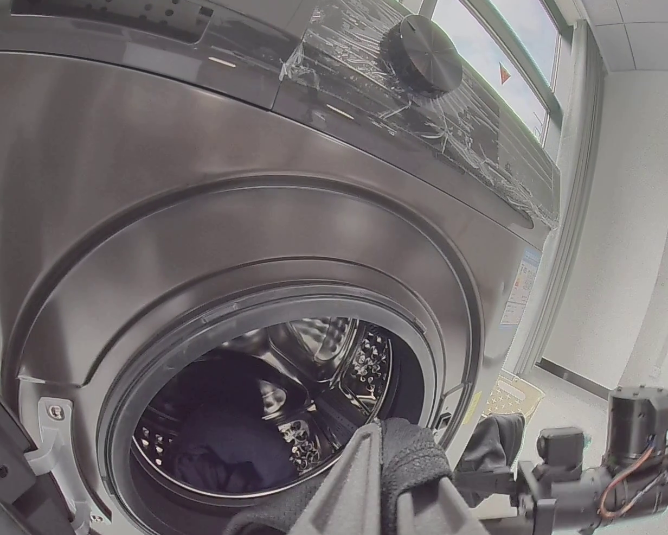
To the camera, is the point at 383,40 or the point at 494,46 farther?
the point at 494,46

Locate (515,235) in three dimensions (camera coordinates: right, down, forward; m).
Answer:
(0.189, -0.036, 0.259)

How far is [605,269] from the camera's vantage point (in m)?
1.460

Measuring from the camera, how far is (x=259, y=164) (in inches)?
5.61

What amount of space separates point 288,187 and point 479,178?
0.499 feet

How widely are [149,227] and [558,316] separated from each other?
243.0 cm

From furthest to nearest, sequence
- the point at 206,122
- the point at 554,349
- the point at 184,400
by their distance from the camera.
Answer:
the point at 554,349 > the point at 184,400 > the point at 206,122

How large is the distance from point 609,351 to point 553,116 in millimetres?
1733

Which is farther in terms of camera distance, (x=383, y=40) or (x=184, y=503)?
(x=184, y=503)

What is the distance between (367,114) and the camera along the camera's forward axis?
15.4cm

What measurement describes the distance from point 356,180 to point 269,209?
2.13 inches

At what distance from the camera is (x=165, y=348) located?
14.4 centimetres

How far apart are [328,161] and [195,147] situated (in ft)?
0.232

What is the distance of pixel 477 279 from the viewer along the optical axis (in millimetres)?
245

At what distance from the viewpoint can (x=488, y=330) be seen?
0.281 m

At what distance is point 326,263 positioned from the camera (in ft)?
0.604

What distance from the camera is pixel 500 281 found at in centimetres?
26.7

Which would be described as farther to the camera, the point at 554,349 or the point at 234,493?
the point at 554,349

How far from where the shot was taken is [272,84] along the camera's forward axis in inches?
5.16

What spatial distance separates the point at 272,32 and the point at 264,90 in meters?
0.030

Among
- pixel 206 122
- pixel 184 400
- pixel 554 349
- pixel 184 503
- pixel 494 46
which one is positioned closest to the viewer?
pixel 206 122

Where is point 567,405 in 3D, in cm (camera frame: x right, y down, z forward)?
(145.9, 88.4, 130.1)

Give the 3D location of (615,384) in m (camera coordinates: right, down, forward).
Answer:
(1.997, 0.846, 1.318)
